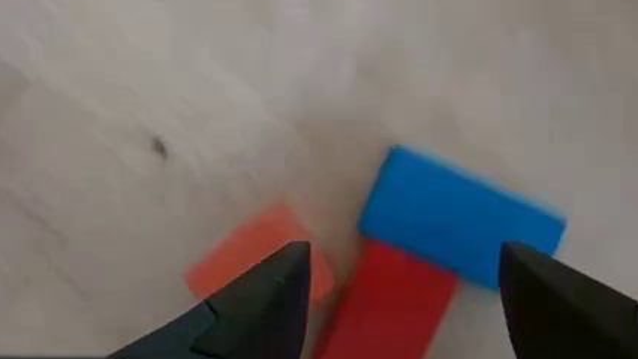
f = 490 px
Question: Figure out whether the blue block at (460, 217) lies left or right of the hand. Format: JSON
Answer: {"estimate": "right"}

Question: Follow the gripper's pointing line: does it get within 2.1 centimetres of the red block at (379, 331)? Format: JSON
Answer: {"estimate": false}

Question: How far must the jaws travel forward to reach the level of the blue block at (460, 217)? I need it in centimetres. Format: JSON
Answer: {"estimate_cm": 4}

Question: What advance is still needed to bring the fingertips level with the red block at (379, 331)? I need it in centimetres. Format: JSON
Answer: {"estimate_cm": 3}

